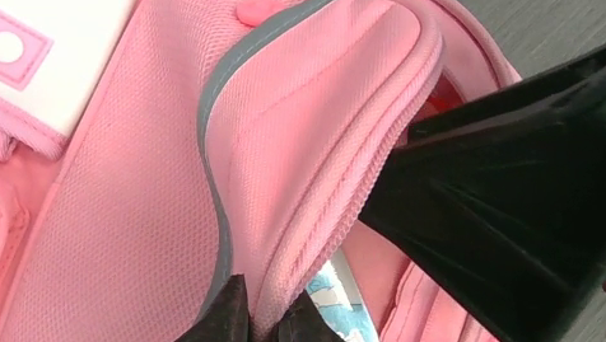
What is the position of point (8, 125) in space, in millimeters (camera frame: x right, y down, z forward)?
(-114, -18, 208)

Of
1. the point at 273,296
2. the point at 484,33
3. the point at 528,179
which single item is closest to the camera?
the point at 273,296

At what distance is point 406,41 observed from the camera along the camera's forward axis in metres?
0.153

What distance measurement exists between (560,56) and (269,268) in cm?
39.7

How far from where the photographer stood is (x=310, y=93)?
0.478ft

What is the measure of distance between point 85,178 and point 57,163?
41 mm

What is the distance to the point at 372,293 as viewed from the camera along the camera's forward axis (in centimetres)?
23.0

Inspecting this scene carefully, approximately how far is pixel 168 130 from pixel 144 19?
53 mm

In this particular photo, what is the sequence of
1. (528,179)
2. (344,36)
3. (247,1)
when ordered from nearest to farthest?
1. (528,179)
2. (344,36)
3. (247,1)

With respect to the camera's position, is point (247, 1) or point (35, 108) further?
point (35, 108)

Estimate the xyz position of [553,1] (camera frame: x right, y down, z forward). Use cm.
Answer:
(19.0, -12.8, 44.3)

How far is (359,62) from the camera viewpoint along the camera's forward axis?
15.1 centimetres

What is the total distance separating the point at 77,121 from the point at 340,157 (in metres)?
0.143

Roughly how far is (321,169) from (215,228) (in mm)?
52

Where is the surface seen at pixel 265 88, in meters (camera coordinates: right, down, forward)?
(-0.010, -0.022, 0.148)

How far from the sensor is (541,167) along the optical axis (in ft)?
0.451

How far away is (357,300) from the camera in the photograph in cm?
22.3

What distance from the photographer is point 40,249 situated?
0.586 feet

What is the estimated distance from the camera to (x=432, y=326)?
0.749 ft

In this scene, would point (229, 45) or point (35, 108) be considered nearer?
point (229, 45)

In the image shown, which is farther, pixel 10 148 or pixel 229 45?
pixel 10 148

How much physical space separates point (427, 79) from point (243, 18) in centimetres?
6.5

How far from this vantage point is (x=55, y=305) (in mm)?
168
